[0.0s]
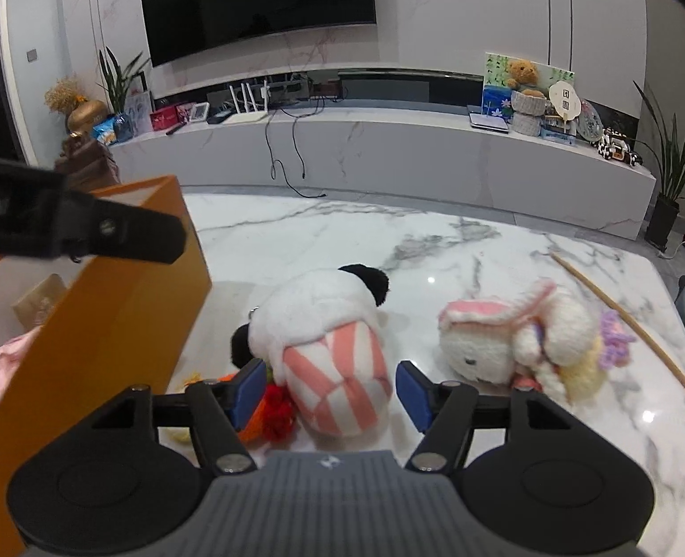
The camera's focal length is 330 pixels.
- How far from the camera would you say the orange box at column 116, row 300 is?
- 16.7 centimeters
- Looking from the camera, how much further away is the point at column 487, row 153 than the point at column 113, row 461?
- 102.4 centimeters
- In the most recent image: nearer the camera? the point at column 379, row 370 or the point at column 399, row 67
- the point at column 379, row 370
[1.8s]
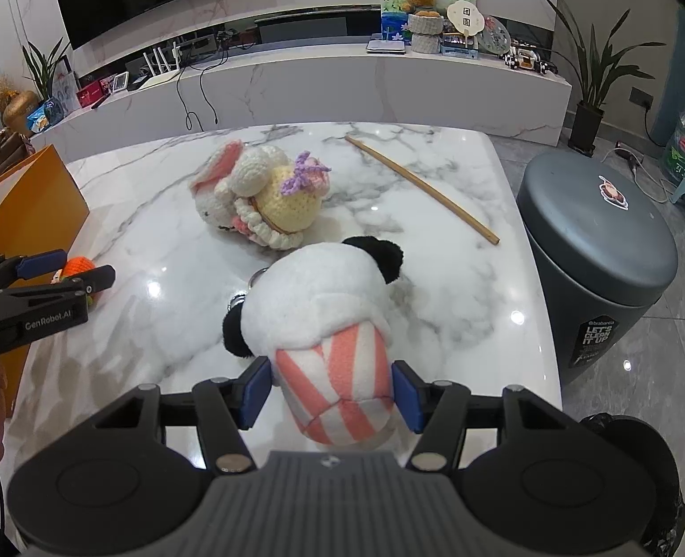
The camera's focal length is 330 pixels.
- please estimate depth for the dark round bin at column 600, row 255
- 25.9 centimeters
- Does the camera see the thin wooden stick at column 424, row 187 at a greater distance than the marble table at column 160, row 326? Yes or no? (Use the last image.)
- yes
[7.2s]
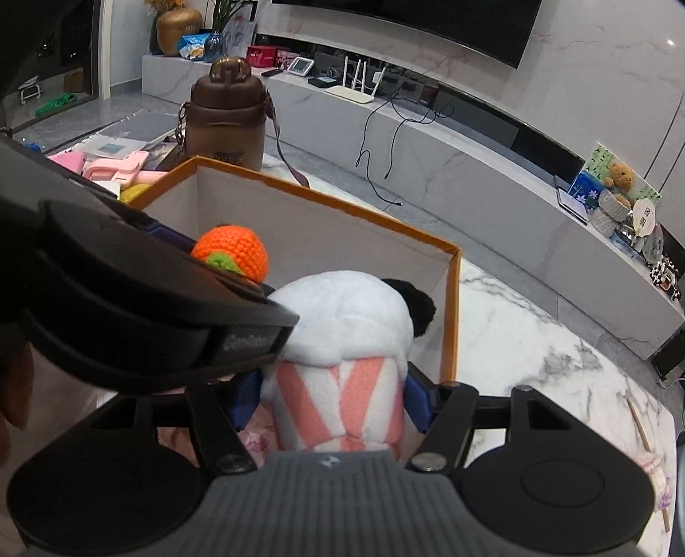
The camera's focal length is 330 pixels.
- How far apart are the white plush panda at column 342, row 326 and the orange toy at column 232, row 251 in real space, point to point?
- 7.3 centimeters
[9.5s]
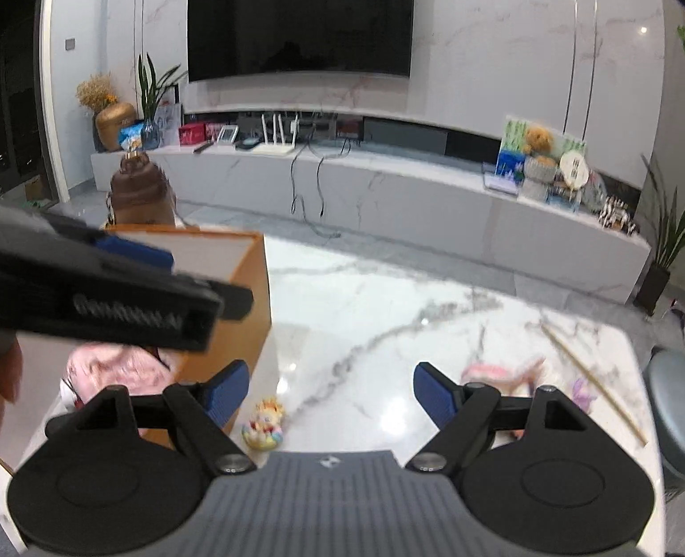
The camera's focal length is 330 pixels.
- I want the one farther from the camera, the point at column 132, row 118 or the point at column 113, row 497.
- the point at column 132, row 118
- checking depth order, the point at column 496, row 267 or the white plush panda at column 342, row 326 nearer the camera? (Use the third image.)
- the white plush panda at column 342, row 326
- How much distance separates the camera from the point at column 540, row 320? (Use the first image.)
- 15.9 centimeters
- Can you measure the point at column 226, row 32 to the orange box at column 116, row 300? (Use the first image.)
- 154.5 centimeters
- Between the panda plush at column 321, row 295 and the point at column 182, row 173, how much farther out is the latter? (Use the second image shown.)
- 24.1 centimeters
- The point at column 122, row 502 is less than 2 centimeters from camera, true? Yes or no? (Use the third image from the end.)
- no
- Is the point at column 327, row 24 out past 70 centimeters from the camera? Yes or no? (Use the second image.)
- yes
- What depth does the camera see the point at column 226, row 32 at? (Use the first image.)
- 114.2 centimeters
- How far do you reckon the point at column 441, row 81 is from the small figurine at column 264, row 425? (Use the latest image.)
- 145.0 centimeters
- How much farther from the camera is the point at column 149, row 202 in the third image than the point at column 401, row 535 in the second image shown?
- 16.1 centimeters
